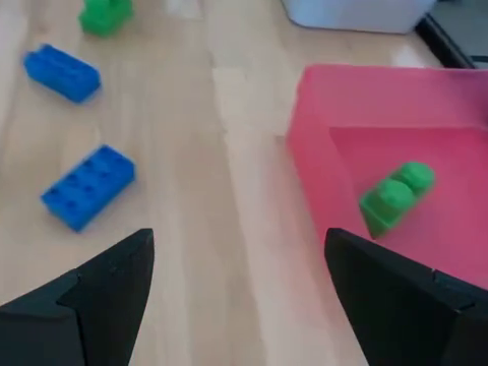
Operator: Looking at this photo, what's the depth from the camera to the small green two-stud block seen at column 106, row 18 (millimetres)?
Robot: The camera is 338 millimetres from the small green two-stud block seen at column 106, row 18.
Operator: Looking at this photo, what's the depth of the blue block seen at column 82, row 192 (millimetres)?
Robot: The camera is 225 millimetres from the blue block seen at column 82, row 192.
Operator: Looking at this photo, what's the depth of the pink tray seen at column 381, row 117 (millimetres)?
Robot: The camera is 313 millimetres from the pink tray seen at column 381, row 117.
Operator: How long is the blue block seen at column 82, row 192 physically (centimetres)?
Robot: I'd put the blue block seen at column 82, row 192 at 6.1 centimetres.
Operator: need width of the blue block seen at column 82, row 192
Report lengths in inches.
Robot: Approximately 1.3 inches.
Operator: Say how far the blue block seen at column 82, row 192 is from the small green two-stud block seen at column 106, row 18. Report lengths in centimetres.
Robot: I'd say 21.0 centimetres.
